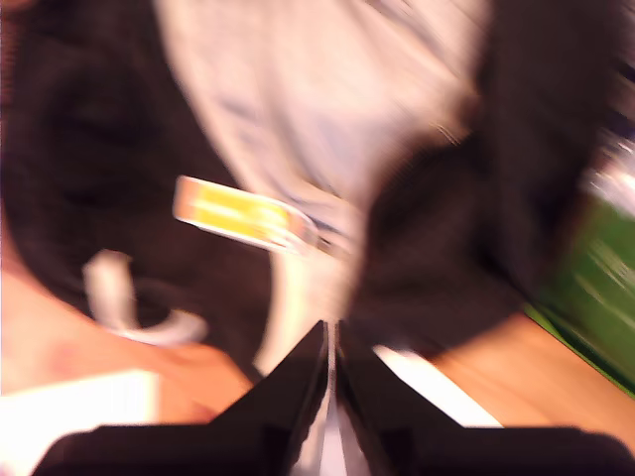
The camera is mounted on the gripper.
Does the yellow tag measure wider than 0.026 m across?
Yes
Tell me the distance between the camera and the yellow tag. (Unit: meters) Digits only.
0.331
